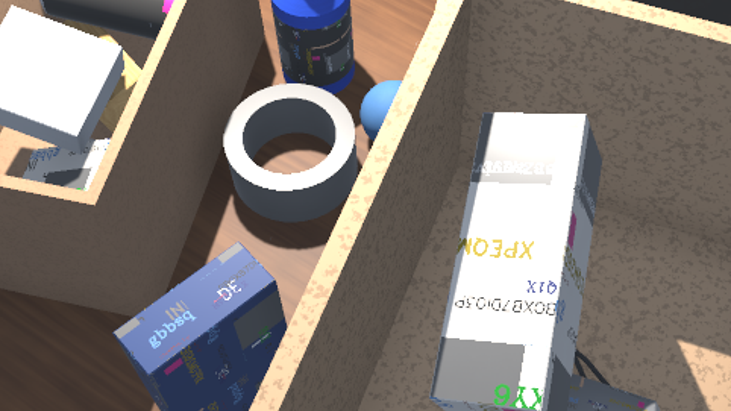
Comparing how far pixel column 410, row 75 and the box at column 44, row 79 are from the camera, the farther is the box at column 44, row 79.
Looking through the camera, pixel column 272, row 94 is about 82.7 centimeters away.
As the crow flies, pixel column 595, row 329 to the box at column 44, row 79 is 45.6 centimeters.
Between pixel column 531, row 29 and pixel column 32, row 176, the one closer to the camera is pixel column 531, row 29.
